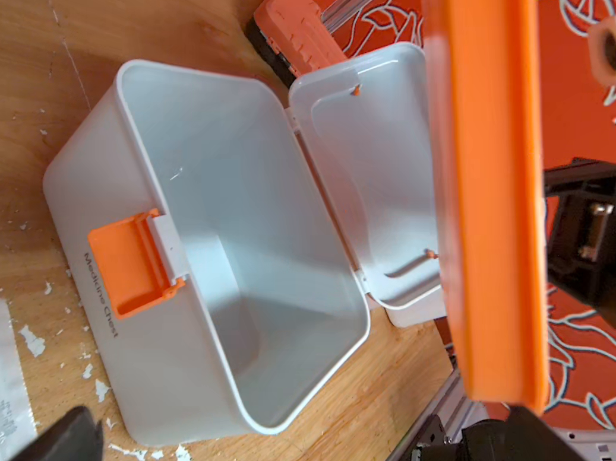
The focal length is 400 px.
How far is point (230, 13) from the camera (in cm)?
59.5
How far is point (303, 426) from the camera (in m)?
0.393
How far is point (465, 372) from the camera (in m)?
0.166
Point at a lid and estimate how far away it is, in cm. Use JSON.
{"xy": [365, 170], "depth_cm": 38.9}
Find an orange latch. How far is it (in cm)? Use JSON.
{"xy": [139, 283], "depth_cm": 20.8}
